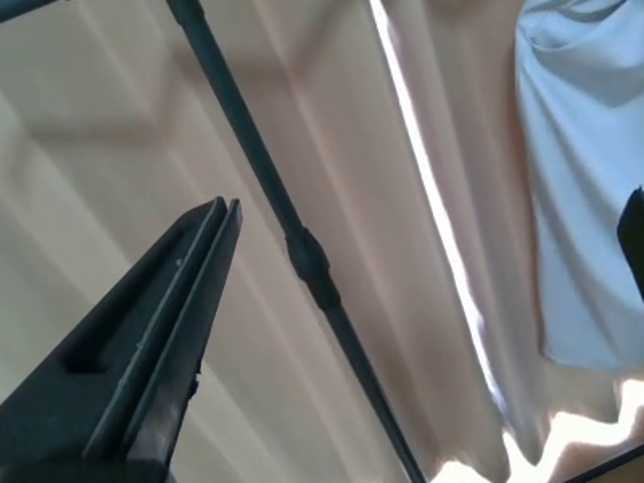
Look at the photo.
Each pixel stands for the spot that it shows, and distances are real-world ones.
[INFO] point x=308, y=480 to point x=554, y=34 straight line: 35.8 in
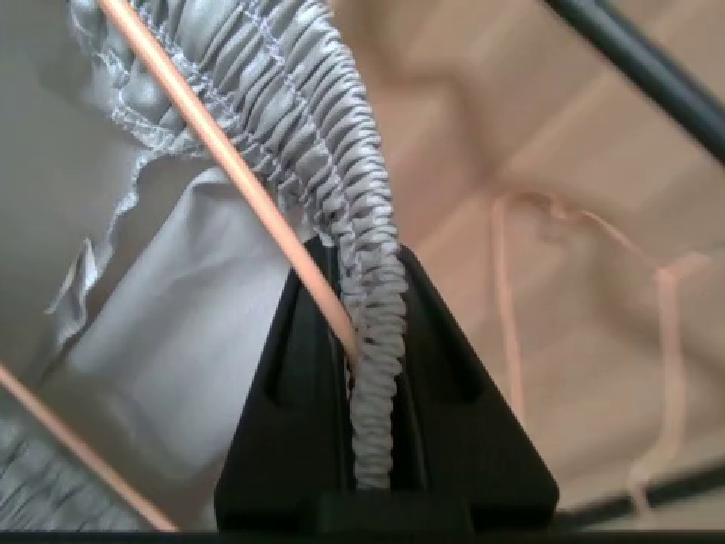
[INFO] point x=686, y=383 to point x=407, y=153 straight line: 14.7 in
